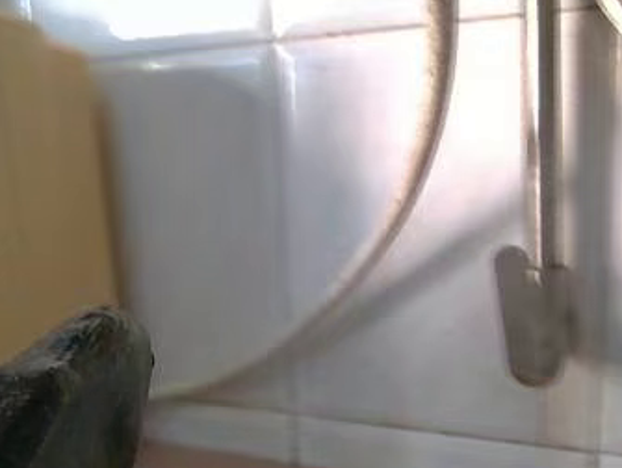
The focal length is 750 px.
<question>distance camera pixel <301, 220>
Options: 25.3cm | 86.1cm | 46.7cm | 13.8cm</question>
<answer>46.7cm</answer>
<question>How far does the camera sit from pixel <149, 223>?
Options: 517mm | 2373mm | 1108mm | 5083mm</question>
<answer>517mm</answer>
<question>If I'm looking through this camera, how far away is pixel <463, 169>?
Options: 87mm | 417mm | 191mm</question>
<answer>417mm</answer>
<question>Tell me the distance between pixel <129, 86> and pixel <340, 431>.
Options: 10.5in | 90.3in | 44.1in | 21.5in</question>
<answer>10.5in</answer>
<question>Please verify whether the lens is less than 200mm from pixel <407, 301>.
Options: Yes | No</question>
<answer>No</answer>
